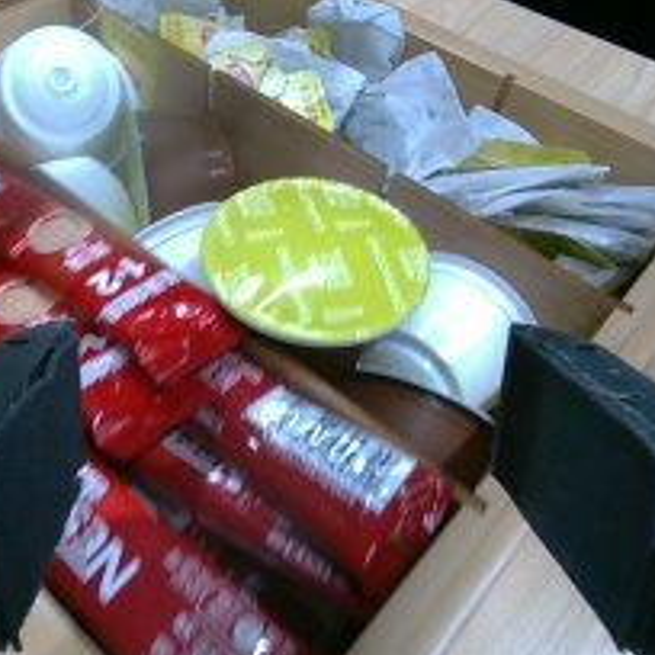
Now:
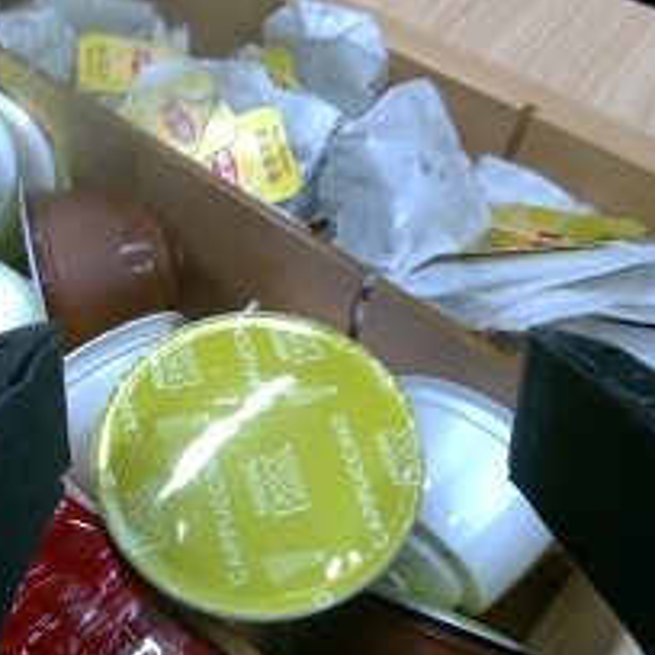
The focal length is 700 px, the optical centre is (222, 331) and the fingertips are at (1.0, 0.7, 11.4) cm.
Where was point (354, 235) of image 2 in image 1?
[377, 154]
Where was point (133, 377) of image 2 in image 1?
[226, 209]
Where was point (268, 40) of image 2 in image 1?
[310, 23]
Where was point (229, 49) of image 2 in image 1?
[278, 30]
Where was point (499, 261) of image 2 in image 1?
[485, 171]
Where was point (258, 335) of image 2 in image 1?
[314, 190]
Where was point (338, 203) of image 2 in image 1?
[364, 136]
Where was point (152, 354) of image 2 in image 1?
[239, 197]
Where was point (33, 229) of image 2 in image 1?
[139, 131]
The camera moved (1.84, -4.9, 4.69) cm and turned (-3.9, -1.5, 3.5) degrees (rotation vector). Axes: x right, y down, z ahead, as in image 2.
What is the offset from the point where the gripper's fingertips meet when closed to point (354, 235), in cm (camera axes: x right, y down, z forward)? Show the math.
In image 1: (377, 154)
Lens distortion: small
Corrected for the turn = (377, 154) rotated by (3.9, 1.5, -3.5) degrees = (387, 91)
Disparity in y = 91 - 235 = -144 px
Pixels from centre = 91 - 331 = -240 px
Depth = (focal length * move down - pixels from centre * move ahead) / disparity = (700 * (-4.9) - (-240) * 4.69) / (-144) = (-3430 - (-1125.6)) / (-144) = -2304.4 / (-144) = 16.0 cm
Right of the camera = (x - centre x) * depth / focal length = (354 - 222) * 16.0 / 700 = 3.0 cm
Down from the camera = (y - centre y) * depth / focal length = (235 - 331) * 16.0 / 700 = -2.2 cm
From the fingertips = (right, down, depth) - fingertips = (3.0, -2.2, 16.0) - (1.0, 0.7, 11.4) = (2.0, -2.9, 4.6) cm
If I closed now, would that point be between the fingertips? no
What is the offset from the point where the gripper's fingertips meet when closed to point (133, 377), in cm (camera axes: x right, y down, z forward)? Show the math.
In image 1: (226, 209)
Lens distortion: small
Corrected for the turn = (226, 209) rotated by (3.9, 1.5, -3.5) degrees = (235, 159)
Disparity in y = 159 - 377 = -218 px
Pixels from centre = 159 - 331 = -172 px
Depth = (focal length * move down - pixels from centre * move ahead) / disparity = (700 * (-4.9) - (-172) * 4.69) / (-218) = (-3430 - (-806.68)) / (-218) = -2623.32 / (-218) = 12.0 cm
Right of the camera = (x - centre x) * depth / focal length = (133 - 222) * 12.0 / 700 = -1.5 cm
Down from the camera = (y - centre y) * depth / focal length = (377 - 331) * 12.0 / 700 = 0.8 cm
From the fingertips = (right, down, depth) - fingertips = (-1.5, 0.8, 12.0) - (1.0, 0.7, 11.4) = (-2.5, 0.1, 0.6) cm
If I closed now, would that point be between the fingertips? maybe
